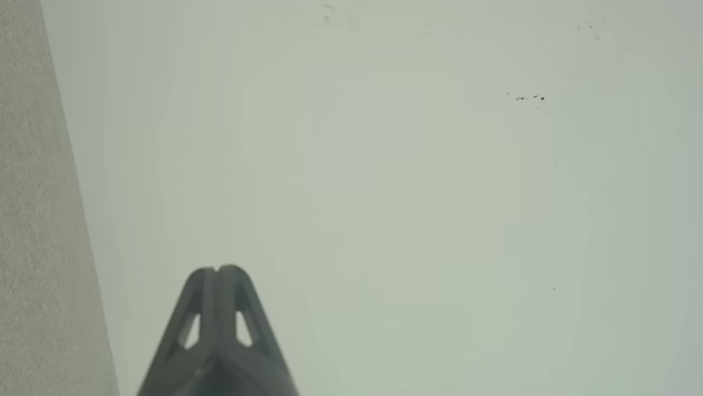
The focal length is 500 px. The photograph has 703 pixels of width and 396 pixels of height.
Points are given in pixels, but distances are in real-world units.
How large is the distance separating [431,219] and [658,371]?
498 mm

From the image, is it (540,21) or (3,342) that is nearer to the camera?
(3,342)

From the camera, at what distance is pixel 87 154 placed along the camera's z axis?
0.584 meters

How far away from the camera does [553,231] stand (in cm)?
80.0

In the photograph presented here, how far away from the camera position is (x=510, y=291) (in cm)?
84.3

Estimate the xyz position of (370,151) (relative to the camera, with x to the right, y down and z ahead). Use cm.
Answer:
(2.1, -6.1, 67.5)

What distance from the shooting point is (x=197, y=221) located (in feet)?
2.175

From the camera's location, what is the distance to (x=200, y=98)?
59.0 centimetres

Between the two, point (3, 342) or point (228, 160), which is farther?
point (228, 160)

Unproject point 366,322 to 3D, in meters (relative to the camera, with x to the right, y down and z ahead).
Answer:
(0.023, 0.203, 0.816)

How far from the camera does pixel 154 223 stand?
2.130 ft

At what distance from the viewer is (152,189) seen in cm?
62.6

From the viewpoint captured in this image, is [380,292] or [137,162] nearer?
[137,162]

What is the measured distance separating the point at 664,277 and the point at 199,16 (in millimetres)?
812

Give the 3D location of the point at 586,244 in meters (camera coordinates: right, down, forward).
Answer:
(0.346, 0.072, 0.824)

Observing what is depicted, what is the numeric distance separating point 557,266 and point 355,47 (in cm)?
47.8

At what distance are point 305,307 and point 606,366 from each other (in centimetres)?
51.1

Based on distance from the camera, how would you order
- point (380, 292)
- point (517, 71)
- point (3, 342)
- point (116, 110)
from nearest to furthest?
point (3, 342)
point (116, 110)
point (517, 71)
point (380, 292)

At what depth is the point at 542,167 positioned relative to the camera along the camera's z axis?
2.434 ft

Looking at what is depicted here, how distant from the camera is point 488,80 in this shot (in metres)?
0.665

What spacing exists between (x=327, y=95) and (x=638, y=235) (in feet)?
1.744

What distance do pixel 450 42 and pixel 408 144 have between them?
0.129 m

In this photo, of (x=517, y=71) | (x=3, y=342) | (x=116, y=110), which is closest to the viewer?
(x=3, y=342)
